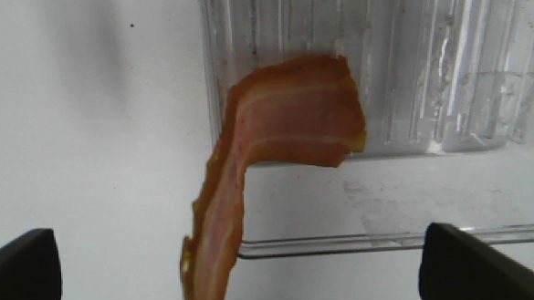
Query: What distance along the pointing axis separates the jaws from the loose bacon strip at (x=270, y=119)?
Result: Still 0.07m.
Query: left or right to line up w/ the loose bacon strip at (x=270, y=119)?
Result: Easy: right.
